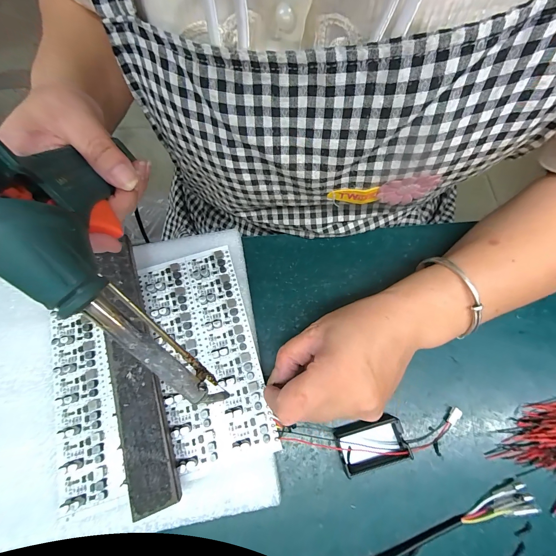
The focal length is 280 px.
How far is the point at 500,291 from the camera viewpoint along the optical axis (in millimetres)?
202

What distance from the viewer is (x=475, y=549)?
20.2 cm

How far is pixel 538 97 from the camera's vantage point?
136mm

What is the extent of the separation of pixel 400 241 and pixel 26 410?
0.355 metres

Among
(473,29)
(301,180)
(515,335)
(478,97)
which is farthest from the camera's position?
(515,335)

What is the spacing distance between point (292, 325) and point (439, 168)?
0.539 feet

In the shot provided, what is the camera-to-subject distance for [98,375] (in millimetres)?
225

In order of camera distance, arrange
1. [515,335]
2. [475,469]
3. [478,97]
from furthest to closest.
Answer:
[515,335]
[475,469]
[478,97]

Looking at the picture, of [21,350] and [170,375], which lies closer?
[170,375]

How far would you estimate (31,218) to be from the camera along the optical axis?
0.119 m

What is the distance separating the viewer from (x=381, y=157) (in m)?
0.169

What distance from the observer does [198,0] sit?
138 millimetres

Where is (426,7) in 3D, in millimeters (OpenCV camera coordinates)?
(63, -114, 118)

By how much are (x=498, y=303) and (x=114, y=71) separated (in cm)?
37.6

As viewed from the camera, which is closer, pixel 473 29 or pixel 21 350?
pixel 473 29

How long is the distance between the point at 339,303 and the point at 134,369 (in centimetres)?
17.9

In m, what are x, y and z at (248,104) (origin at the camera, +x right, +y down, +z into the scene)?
(-0.016, -0.096, 0.156)

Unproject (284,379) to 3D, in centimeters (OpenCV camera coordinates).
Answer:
(0.5, 7.6, 21.0)

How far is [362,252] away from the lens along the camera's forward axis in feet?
0.910

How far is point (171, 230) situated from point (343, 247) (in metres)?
0.288

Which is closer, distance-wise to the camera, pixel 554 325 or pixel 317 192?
pixel 317 192

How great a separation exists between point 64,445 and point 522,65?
357 millimetres

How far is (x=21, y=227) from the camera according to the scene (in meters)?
0.117
